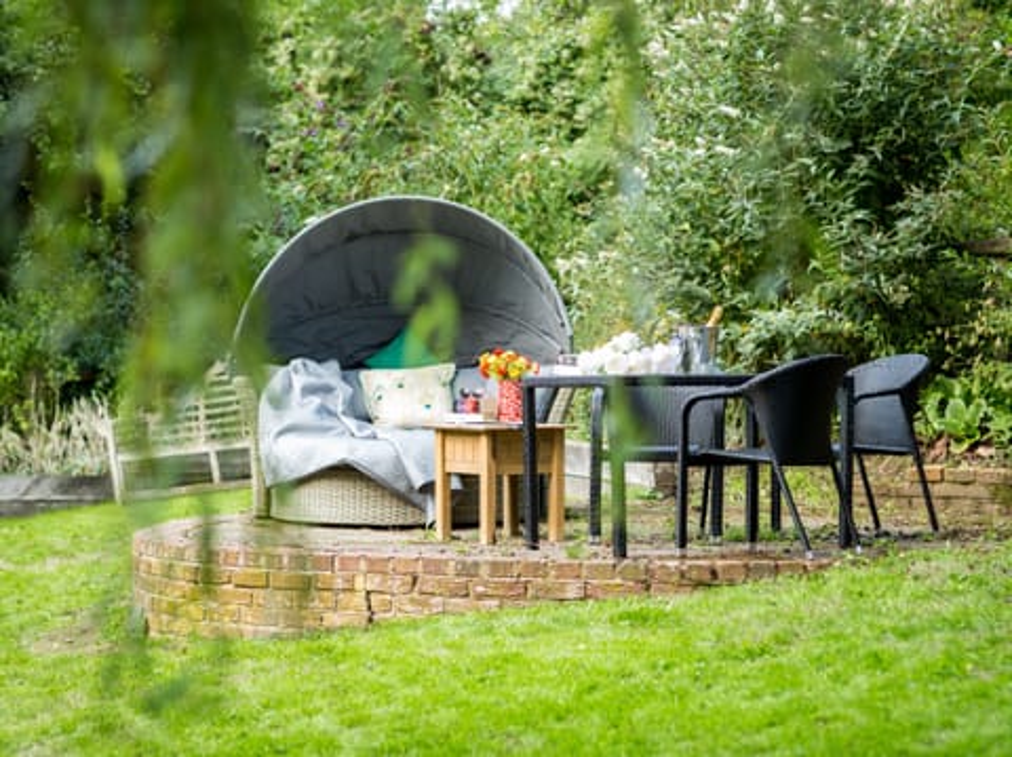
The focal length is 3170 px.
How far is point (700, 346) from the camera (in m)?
12.844
